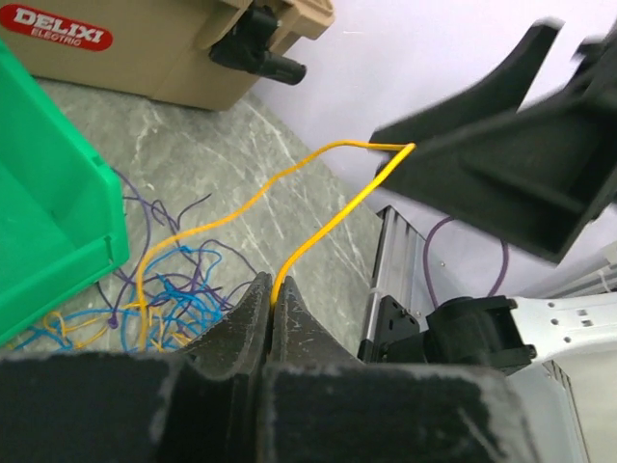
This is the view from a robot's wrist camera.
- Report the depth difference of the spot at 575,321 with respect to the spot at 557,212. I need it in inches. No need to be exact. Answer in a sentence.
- That's about 9 inches.
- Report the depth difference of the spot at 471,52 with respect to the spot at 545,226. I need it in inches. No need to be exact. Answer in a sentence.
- That's about 14 inches.
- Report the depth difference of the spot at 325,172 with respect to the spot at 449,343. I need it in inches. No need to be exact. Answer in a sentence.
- That's about 9 inches.
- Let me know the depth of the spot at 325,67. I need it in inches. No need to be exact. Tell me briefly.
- Depth: 23 inches.
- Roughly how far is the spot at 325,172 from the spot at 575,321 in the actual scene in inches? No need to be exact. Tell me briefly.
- approx 14 inches
